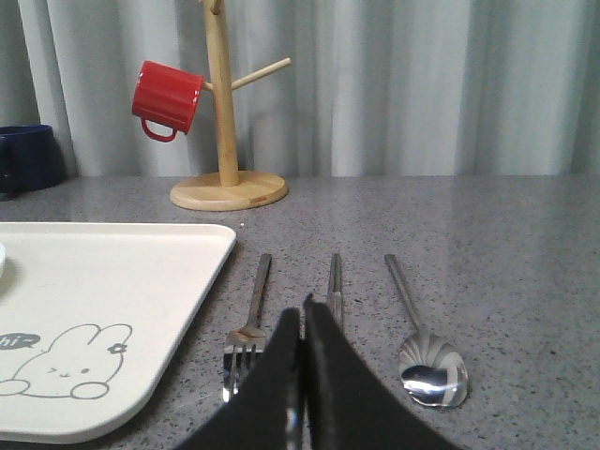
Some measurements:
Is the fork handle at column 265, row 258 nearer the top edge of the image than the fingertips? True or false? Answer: true
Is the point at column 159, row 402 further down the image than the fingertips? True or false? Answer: true
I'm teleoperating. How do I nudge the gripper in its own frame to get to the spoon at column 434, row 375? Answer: right by 7.1 centimeters, then down by 9.9 centimeters, then forward by 10.8 centimeters
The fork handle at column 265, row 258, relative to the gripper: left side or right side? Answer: left
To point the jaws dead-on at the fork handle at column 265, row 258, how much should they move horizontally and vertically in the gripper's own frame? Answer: left by 3.3 centimeters, then down by 11.0 centimeters
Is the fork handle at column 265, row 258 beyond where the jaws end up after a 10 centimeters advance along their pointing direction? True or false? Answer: true
